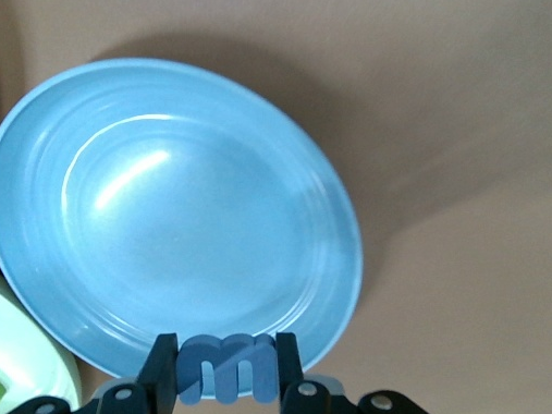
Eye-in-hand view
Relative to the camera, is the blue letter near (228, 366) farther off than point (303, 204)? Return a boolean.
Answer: False
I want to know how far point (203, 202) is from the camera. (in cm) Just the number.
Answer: 22.1
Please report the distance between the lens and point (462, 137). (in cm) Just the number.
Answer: 19.3
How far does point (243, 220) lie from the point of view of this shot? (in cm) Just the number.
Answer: 22.2
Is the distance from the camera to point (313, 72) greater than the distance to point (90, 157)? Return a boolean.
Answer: False
